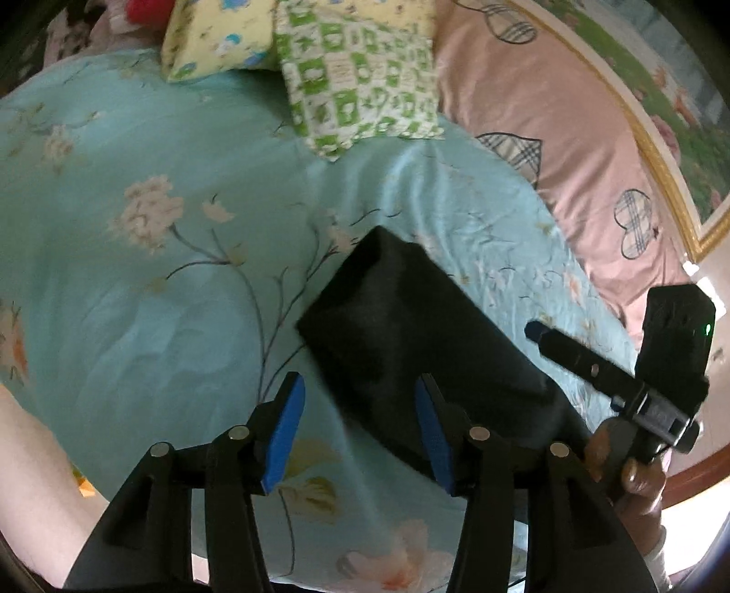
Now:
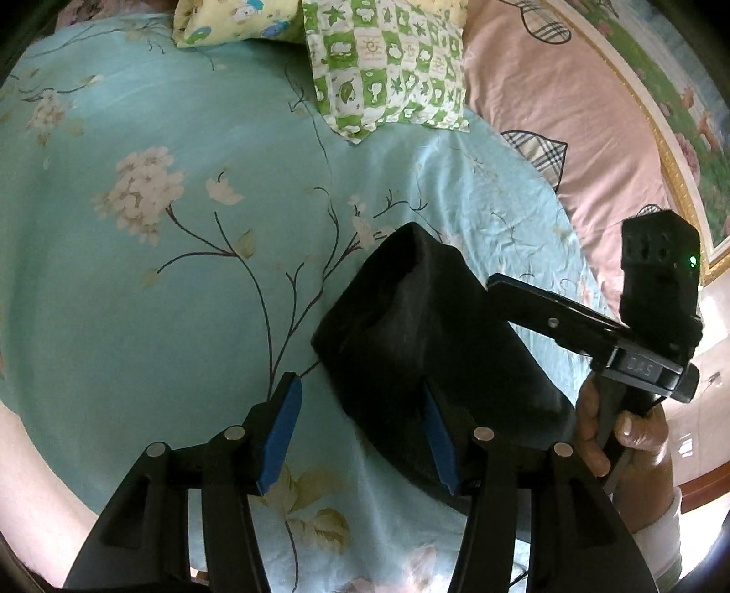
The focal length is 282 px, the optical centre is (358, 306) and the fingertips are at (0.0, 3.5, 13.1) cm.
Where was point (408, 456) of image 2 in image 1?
[384, 424]
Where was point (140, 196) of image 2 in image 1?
[147, 217]
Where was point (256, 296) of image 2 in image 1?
[249, 296]
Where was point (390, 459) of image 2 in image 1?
[371, 430]
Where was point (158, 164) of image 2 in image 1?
[160, 190]
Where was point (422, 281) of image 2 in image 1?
[387, 273]
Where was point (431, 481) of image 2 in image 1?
[411, 451]
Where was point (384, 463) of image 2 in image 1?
[367, 435]
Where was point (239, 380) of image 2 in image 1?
[235, 370]
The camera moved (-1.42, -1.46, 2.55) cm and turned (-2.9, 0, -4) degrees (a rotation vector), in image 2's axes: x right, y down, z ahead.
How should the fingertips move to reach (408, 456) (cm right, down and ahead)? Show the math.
Match in image 1: (384, 424)
Lens distortion: too large to triangulate
Depth by eye ≈ 13.2 cm
Right of the camera ≈ 2.6 cm
Down from the camera ≈ 7.9 cm
Offset = (right, down, depth) - fingertips = (2.6, 7.9, 13.2) - (0.0, 3.5, 13.1) = (2.6, 4.4, 0.1) cm
Between the fingers? no
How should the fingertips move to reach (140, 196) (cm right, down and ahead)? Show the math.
Match in image 1: (147, 217)
Lens distortion: too large to triangulate
Depth by eye ≈ 11.6 cm
Right of the camera ≈ -12.5 cm
Down from the camera ≈ -6.3 cm
Offset = (right, down, depth) - fingertips = (-12.5, -6.3, 11.6) - (0.0, 3.5, 13.1) = (-12.5, -9.8, -1.5) cm
Between the fingers? no
